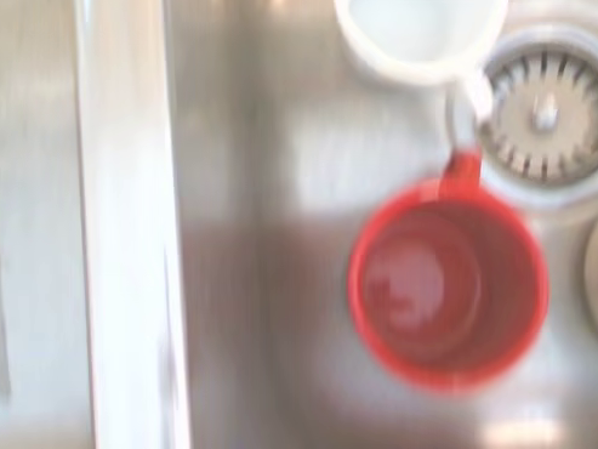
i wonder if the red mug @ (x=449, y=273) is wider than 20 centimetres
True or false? False.
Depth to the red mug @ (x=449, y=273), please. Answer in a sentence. The range from the camera to the red mug @ (x=449, y=273) is 42.7 centimetres.
